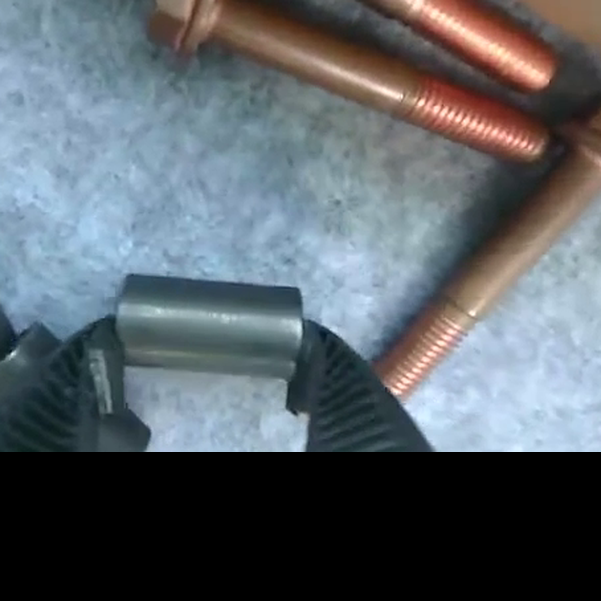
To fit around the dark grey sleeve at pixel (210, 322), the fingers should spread 1.6 centimetres.
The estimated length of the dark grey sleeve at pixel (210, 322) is 3.3 centimetres.
